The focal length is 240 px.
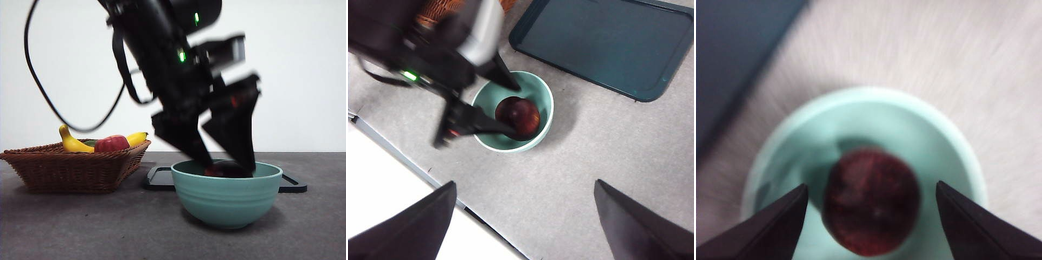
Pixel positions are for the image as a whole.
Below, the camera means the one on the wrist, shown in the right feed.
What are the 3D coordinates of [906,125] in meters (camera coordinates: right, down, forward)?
(0.021, -0.003, 0.153)

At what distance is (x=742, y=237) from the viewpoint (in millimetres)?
77

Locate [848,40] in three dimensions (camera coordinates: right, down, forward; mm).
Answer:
(-19, -71, 195)

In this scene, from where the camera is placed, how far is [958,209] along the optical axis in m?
0.095

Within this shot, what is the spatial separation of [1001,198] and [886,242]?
113 millimetres

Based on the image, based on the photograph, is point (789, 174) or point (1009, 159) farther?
point (1009, 159)

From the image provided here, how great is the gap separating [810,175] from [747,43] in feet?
0.351

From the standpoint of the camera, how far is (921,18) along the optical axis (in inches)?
8.10

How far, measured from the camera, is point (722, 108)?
171 mm

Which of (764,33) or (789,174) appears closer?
(789,174)

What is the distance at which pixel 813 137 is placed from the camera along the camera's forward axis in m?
0.152

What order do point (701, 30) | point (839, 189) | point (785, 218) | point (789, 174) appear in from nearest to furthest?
point (785, 218)
point (839, 189)
point (789, 174)
point (701, 30)

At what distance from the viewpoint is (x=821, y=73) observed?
0.189 meters

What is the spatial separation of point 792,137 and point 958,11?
0.176 metres

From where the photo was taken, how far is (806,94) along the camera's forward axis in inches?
7.27

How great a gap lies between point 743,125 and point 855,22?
0.379 ft

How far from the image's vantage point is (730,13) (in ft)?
0.599
